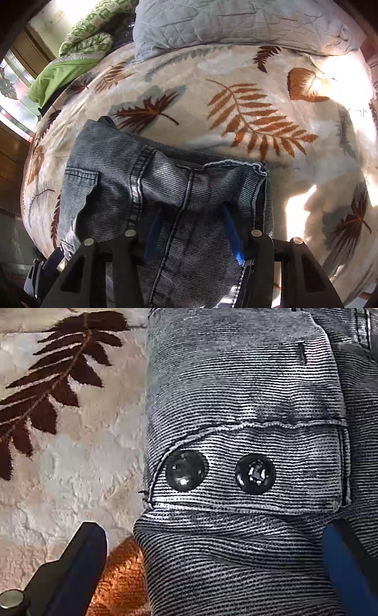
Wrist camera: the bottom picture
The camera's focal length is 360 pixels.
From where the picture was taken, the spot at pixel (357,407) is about 135 millimeters away.
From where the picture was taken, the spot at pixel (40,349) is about 216 millimeters away.
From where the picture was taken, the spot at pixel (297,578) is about 104 millimeters away.
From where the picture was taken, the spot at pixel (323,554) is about 102 millimeters away.
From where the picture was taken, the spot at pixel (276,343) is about 138 millimeters away.
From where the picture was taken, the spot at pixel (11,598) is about 74 millimeters away.
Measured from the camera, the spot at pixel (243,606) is 97 millimeters away.
